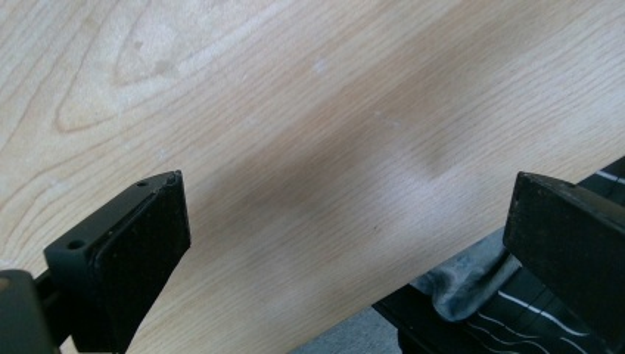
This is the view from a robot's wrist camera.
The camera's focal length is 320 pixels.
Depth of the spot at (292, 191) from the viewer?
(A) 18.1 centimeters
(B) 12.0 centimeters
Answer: (B)
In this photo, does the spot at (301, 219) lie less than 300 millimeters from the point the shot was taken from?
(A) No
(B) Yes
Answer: (B)
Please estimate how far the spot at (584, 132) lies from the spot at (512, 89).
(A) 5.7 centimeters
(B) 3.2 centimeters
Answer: (B)
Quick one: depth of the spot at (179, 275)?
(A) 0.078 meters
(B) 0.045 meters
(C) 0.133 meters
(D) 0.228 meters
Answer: (C)
